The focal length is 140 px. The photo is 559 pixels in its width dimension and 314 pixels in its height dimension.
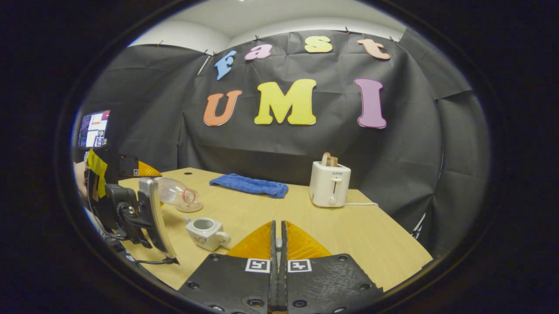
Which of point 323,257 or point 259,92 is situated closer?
point 323,257

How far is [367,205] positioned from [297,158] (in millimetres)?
420

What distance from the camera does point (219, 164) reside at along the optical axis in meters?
0.839

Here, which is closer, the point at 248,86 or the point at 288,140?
the point at 288,140

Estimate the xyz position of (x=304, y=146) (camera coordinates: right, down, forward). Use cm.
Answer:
(11.5, -7.9, 67.6)

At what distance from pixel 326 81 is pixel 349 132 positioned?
13.20 inches

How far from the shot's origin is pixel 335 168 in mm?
438

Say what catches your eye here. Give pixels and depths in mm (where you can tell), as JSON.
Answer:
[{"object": "teapot", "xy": [205, 232], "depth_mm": 179}, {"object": "wooden table", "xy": [358, 235], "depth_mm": 264}, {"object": "lit screen", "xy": [93, 129]}, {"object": "folded blue towel", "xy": [249, 185], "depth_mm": 615}, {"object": "white toaster", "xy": [329, 185], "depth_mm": 442}]

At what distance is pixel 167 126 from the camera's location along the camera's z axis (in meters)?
0.786

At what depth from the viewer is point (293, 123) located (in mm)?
689

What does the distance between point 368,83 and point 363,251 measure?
29.86 inches

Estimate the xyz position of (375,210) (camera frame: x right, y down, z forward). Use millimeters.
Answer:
(356, 214, 400)

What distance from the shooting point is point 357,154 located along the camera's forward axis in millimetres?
589

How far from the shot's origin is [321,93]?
61.2cm

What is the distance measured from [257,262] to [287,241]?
4.1cm

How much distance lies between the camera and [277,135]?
2.376 feet

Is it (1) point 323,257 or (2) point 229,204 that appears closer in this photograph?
(1) point 323,257

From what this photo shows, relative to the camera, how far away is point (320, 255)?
0.074m
